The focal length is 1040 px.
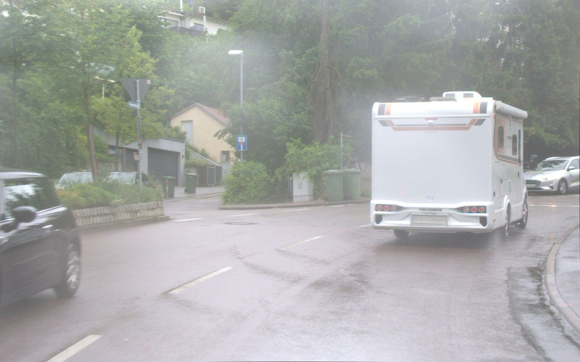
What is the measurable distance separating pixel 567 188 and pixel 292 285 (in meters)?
28.2

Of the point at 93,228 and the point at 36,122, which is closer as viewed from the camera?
the point at 93,228

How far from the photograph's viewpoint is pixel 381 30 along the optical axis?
40456mm

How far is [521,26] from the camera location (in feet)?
158

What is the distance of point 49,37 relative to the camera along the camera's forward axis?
19932mm

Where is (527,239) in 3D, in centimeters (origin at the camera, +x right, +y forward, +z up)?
(473, 2049, -123)

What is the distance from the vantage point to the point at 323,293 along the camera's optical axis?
1229 centimetres

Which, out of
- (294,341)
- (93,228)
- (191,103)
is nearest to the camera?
(294,341)

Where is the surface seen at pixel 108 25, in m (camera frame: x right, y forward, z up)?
(-4.24, 24.45, 3.58)

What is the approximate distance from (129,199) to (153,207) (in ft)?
3.96

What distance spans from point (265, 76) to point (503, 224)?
43.3m

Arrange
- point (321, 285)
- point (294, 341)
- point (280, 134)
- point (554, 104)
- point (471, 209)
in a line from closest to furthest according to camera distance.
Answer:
point (294, 341) → point (321, 285) → point (471, 209) → point (280, 134) → point (554, 104)

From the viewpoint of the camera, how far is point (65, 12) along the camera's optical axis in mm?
22884

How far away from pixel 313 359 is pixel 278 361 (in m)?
0.33

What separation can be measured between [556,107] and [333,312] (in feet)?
125

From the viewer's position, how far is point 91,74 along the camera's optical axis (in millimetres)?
24483

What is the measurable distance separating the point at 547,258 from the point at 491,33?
26.5 meters

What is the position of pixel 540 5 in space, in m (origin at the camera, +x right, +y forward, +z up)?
(11.75, 48.13, 7.93)

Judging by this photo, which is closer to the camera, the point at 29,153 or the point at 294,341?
the point at 294,341

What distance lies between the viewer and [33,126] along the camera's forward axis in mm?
41553

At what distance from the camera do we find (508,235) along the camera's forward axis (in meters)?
18.5

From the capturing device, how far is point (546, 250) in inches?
719
